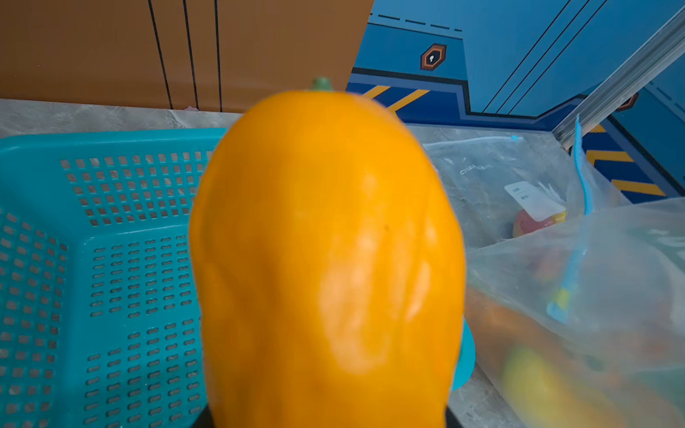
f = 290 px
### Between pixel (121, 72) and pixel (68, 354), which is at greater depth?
pixel (121, 72)

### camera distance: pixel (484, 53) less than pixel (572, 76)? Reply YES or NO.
YES

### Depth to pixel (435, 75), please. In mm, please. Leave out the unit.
527

